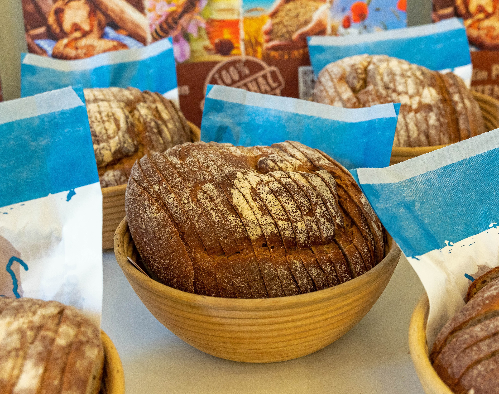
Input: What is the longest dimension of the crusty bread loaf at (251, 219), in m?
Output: Around 0.214 m, longest side.
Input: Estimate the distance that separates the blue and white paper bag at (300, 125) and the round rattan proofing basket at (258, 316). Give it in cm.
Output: Straight line: 25.6 cm.
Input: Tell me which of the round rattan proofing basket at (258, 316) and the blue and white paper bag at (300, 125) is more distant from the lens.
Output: The more distant is the blue and white paper bag.
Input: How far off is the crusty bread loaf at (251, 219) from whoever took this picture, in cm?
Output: 55.1 cm from the camera.
